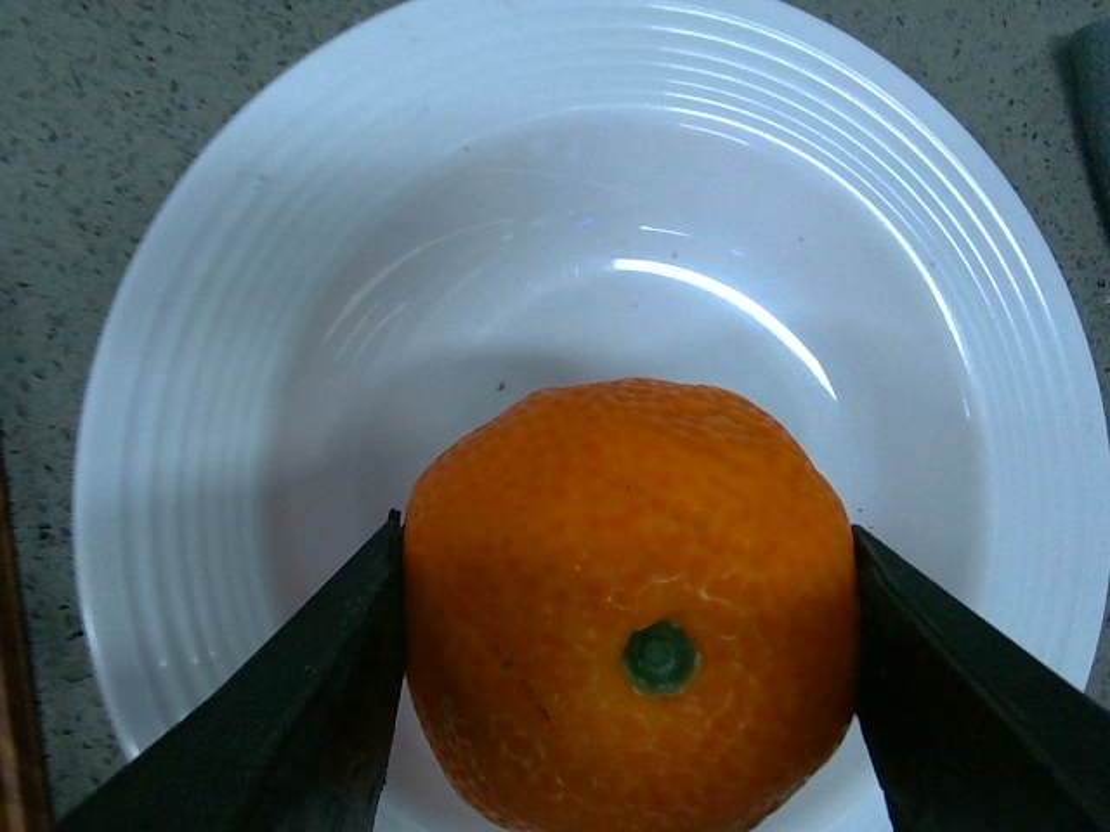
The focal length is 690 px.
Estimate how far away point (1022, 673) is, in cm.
7.1
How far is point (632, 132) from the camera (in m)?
0.153
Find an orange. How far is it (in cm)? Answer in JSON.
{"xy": [633, 607], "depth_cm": 7.8}
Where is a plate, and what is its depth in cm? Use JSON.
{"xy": [262, 347], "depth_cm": 12.9}
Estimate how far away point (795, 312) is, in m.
0.170
